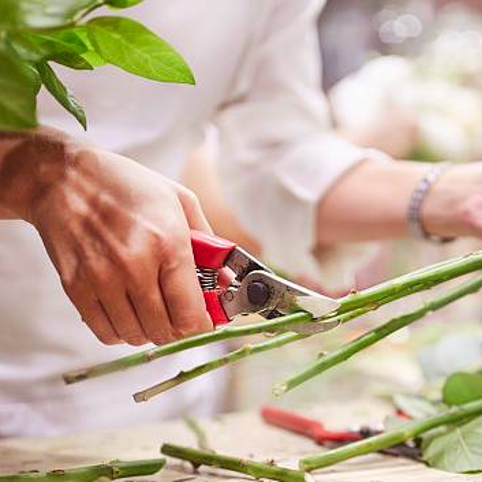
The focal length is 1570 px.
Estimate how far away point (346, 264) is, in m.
1.621
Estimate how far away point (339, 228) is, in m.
1.549
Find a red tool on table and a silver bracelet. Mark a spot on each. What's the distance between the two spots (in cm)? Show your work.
Red tool on table: at (321, 430), depth ≈ 132.0 cm
Silver bracelet: at (421, 200), depth ≈ 143.2 cm
Gap in the image plane ≈ 21.9 cm
Depth gap = 143.2 − 132.0 = 11.2 cm
Straight-line distance = √(gap in the image plane² + depth gap²) = √(21.9² + 11.2²) = 24.6 cm
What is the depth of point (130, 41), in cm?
102.7
